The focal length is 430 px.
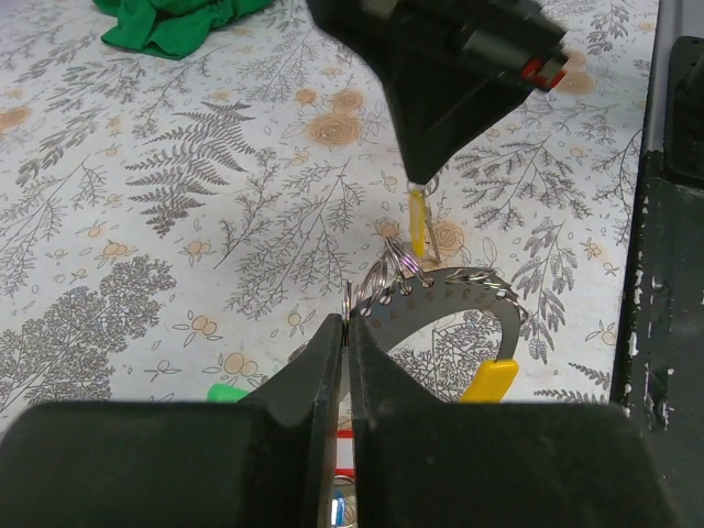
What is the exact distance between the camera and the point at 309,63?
418mm

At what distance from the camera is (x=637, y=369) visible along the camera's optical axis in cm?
23.1

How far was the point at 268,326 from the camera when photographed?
0.257 metres

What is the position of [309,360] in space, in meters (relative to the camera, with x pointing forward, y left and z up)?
(0.102, 0.011, -0.022)

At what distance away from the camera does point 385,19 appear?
14.6 cm

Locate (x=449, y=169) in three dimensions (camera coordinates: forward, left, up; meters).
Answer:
(0.326, -0.072, 0.076)

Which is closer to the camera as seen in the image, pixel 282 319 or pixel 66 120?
pixel 282 319

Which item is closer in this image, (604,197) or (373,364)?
(373,364)

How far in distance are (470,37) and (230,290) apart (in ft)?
0.644

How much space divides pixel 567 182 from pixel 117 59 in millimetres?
448

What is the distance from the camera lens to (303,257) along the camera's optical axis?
0.935 ft

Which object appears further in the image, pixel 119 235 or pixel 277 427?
pixel 119 235

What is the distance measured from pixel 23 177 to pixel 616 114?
0.491 metres

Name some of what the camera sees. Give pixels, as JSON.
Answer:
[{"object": "yellow tag", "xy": [490, 377]}, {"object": "small split rings", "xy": [396, 270]}, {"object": "green tag", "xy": [226, 392]}, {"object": "keyring", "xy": [446, 290]}]

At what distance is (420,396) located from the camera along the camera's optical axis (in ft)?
0.264

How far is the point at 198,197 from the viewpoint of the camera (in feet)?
1.052

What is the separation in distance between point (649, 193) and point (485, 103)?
18.3cm

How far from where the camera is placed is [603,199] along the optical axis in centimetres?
30.2
